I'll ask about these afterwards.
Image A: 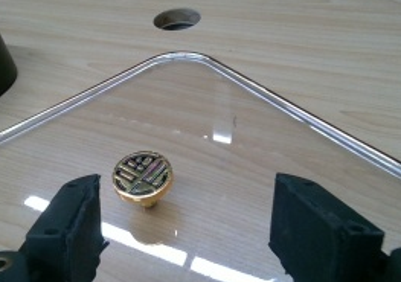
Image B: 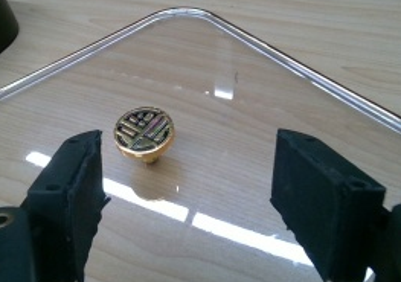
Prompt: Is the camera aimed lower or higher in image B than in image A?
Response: lower

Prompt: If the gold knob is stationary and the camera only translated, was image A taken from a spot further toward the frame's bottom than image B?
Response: no

